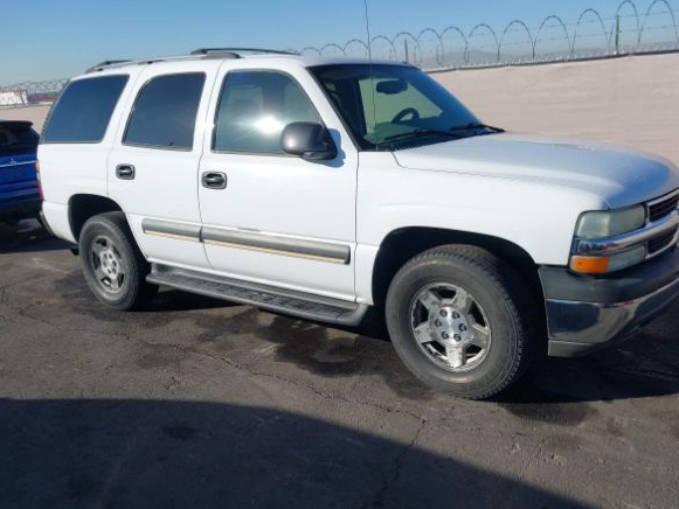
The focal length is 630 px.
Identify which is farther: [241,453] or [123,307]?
[123,307]

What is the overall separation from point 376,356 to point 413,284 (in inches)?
34.3

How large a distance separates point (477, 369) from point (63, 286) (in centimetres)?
451

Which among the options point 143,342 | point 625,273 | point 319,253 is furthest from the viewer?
point 143,342

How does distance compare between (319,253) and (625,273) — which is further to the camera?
(319,253)

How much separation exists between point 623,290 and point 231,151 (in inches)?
102

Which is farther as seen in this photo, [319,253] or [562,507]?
[319,253]

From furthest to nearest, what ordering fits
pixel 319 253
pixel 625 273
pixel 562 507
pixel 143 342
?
pixel 143 342 → pixel 319 253 → pixel 625 273 → pixel 562 507

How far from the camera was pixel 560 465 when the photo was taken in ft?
9.82

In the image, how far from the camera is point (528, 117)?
26.8 feet

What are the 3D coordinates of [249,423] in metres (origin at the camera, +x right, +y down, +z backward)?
(-0.50, 0.93, -3.50)

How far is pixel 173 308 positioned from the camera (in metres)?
5.51

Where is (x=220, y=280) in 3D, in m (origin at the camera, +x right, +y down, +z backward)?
(-0.89, 0.20, -4.74)

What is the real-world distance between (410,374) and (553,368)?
35.5 inches

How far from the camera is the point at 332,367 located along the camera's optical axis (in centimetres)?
417

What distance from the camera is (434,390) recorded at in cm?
379

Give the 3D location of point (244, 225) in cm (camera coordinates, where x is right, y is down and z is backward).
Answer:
(-64, -19, -430)

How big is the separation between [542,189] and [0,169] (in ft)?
22.9

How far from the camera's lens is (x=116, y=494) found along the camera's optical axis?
115 inches

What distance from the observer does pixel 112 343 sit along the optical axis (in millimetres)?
4769

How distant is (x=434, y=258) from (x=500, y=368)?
69cm

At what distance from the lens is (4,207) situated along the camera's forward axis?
7780 mm

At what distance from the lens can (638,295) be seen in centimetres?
314
